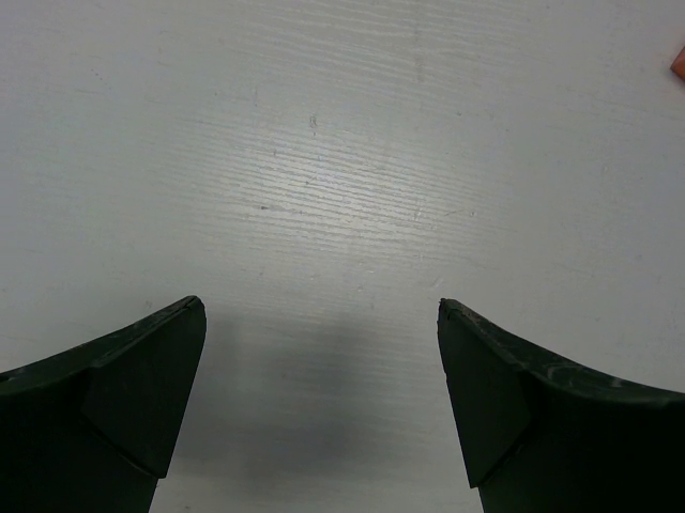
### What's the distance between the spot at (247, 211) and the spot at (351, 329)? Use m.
~0.081 m

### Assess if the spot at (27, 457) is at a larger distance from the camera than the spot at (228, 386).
No

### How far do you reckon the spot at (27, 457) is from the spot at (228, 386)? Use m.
Straight line: 0.152 m.

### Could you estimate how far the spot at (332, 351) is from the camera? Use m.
That's 0.219 m.

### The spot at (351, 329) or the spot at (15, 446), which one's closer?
Should be the spot at (15, 446).

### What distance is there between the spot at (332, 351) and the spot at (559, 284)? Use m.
Roughly 0.132 m.

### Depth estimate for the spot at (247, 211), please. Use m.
Roughly 0.214 m from the viewpoint.

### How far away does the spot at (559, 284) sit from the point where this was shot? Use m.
0.234 m, roughly.

